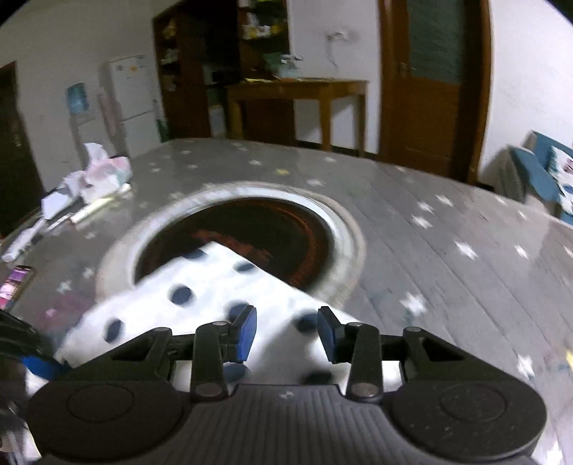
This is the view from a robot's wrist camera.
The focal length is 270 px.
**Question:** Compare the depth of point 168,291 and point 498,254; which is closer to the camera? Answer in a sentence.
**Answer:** Point 168,291 sits closer.

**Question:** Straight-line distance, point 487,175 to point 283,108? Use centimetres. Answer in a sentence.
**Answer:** It comes to 203 centimetres.

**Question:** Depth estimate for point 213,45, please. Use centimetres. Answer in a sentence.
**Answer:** It's roughly 297 centimetres from the lens.

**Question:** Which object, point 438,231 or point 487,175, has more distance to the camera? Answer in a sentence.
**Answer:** That's point 487,175.

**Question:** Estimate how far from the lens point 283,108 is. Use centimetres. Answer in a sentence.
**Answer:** It's 248 centimetres away.

